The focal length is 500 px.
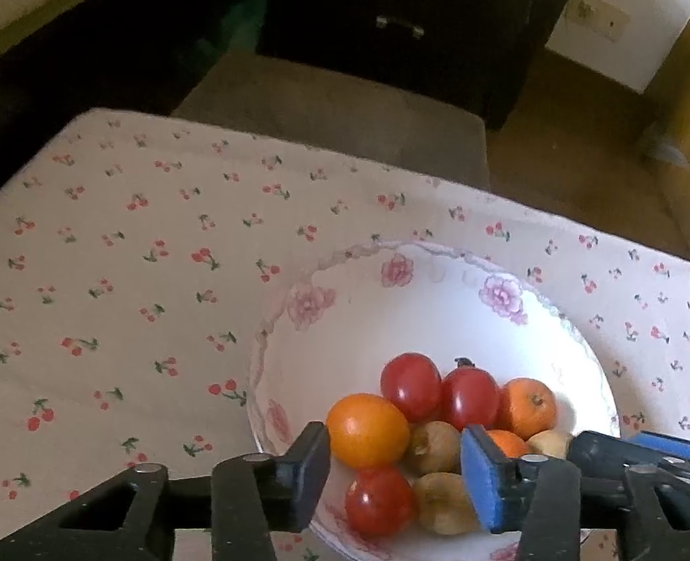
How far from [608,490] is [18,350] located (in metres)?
0.258

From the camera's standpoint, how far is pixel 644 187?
3.538 feet

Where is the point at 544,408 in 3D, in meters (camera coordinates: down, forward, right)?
(0.063, 0.228, 0.098)

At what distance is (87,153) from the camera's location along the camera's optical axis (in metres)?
0.328

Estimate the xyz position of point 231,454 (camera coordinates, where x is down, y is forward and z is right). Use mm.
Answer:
(77, 213, -53)

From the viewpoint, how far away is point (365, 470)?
19.1 cm

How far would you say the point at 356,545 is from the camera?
17.0 cm

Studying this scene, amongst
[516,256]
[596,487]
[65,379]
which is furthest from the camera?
[516,256]

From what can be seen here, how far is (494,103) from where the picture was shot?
3.187 feet

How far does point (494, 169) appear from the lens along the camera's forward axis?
0.926 metres

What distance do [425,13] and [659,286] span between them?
727 millimetres

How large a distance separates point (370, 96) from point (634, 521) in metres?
0.464

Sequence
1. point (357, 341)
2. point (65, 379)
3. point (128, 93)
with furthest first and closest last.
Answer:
point (128, 93) > point (357, 341) > point (65, 379)

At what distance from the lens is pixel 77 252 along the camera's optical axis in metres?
0.267

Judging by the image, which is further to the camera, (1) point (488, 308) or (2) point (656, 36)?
(2) point (656, 36)

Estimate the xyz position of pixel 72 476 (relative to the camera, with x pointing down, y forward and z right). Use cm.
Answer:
(8.3, 18.6, -12.3)

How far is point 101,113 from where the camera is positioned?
1.203 feet

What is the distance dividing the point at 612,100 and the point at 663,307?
3.814 ft

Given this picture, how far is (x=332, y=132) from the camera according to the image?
41.6 centimetres

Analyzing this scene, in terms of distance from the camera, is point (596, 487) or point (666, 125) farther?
point (666, 125)

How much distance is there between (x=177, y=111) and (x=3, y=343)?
0.828 ft

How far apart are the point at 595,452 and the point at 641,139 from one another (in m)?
1.367
